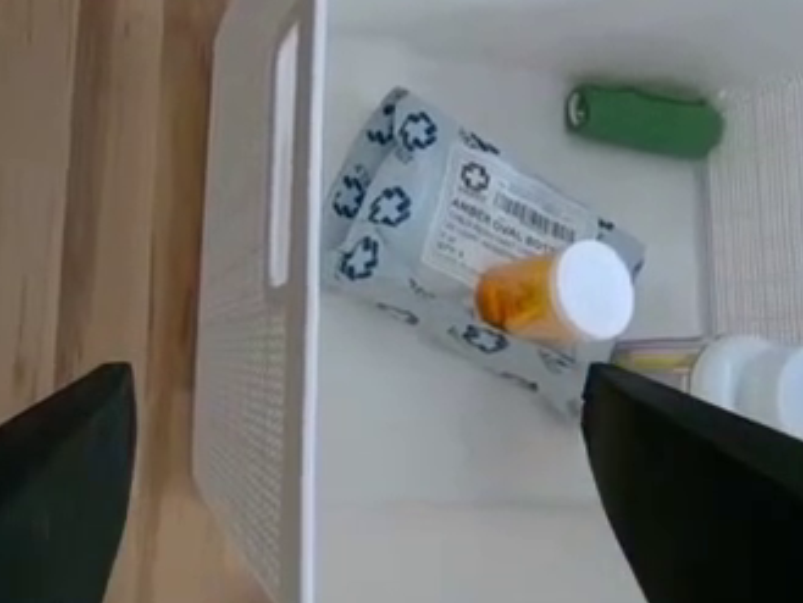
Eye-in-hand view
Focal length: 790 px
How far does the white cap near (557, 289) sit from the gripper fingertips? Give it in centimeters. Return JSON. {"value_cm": 26.2}
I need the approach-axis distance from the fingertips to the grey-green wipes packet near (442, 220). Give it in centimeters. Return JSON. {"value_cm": 29.7}
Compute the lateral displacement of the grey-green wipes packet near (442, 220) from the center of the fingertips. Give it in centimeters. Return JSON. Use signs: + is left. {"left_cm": -6.4}
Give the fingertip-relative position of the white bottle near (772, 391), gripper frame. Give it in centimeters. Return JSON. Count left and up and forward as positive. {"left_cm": -20.9, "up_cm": -13.1, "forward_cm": 22.3}
